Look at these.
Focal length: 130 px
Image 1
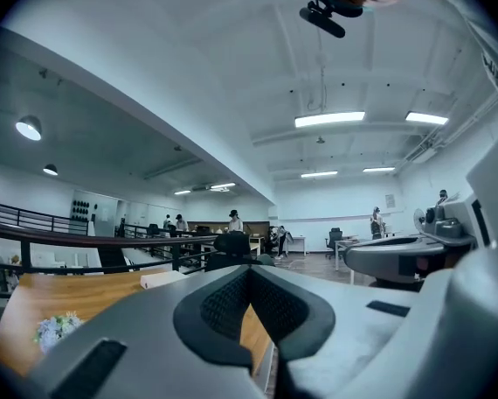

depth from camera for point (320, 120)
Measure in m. 1.80
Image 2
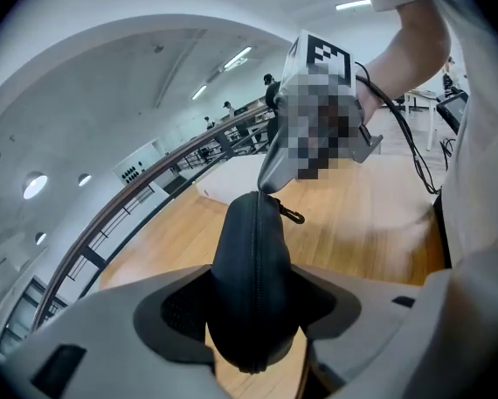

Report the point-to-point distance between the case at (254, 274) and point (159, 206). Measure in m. 0.90
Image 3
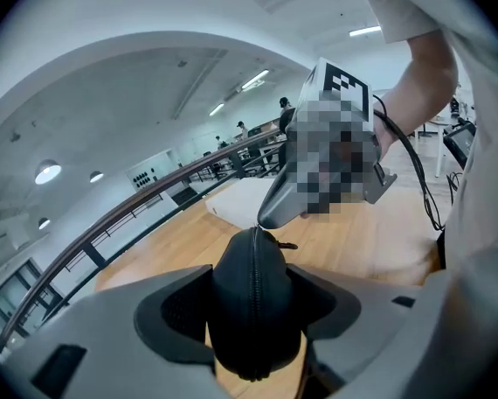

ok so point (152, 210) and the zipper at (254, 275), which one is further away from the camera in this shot point (152, 210)
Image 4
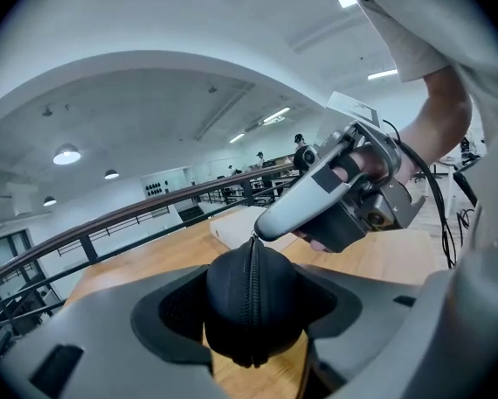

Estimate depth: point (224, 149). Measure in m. 5.86
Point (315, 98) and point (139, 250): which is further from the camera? point (315, 98)
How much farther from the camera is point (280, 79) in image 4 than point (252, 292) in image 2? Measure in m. 1.32
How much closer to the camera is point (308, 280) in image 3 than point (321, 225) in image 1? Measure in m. 4.40
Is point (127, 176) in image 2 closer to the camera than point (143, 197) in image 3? No
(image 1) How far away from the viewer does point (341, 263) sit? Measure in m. 3.08
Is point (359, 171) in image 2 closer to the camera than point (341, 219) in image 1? Yes
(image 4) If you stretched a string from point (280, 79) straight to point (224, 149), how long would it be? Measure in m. 4.78
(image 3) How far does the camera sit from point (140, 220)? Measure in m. 4.01
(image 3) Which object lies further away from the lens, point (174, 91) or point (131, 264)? point (174, 91)
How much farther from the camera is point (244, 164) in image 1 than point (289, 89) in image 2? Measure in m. 2.71
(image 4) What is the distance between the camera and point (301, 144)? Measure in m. 2.54
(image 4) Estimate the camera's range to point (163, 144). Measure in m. 4.36
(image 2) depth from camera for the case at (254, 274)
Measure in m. 0.08
